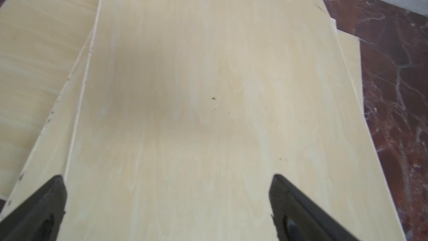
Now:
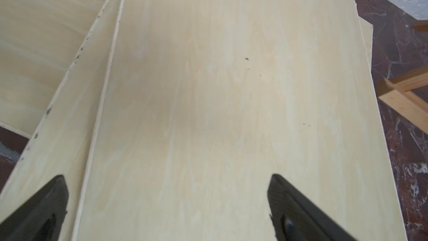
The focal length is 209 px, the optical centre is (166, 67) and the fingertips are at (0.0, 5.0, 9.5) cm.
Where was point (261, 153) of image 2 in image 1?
[233, 197]
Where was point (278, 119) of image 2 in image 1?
[251, 157]
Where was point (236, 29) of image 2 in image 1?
[201, 70]
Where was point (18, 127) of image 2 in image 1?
out of view
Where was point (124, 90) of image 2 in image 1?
[90, 148]
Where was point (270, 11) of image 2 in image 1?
[237, 45]
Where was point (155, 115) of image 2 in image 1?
[120, 169]
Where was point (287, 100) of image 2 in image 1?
[260, 135]
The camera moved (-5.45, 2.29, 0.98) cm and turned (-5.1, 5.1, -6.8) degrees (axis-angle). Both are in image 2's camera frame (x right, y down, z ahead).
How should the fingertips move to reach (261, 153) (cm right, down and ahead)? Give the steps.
In image 1: (233, 197)
Lens distortion: small
With the camera's turn undone = (233, 197) rotated by (5.1, -5.1, 6.8) degrees = (197, 176)
Disparity in x = 197 − 261 = -64 px
Pixels from centre = 197 − 166 = 31 px
Depth = (focal length × move right − pixels from centre × move ahead) ÷ disparity = (209 × (-5.45) − 31 × 0.98) ÷ (-64) = (-1139.05 − 30.38) ÷ (-64) = -1169.43 ÷ (-64) = 18.3 cm
Right of the camera ≈ 8.2 cm
Down from the camera ≈ 7.1 cm
Offset = (right, down, depth) − fingertips = (8.2, 7.1, 18.3) − (0.0, 5.0, 9.5) = (8.2, 2.1, 8.8) cm
Between the fingers? no
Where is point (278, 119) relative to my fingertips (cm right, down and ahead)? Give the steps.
In image 1: (251, 157)
Lens distortion: small
With the camera's turn undone = (251, 157) rotated by (5.1, -5.1, 6.8) degrees = (218, 141)
Disparity in x = 218 − 278 = -60 px
Pixels from centre = 218 − 166 = 52 px
Depth = (focal length × move right − pixels from centre × move ahead) ÷ disparity = (209 × (-5.45) − 52 × 0.98) ÷ (-60) = (-1139.05 − 50.96) ÷ (-60) = -1190.01 ÷ (-60) = 19.8 cm
Right of the camera ≈ 10.6 cm
Down from the camera ≈ 4.6 cm
Offset = (right, down, depth) − fingertips = (10.6, 4.6, 19.8) − (0.0, 5.0, 9.5) = (10.6, -0.4, 10.3) cm
Between the fingers? no
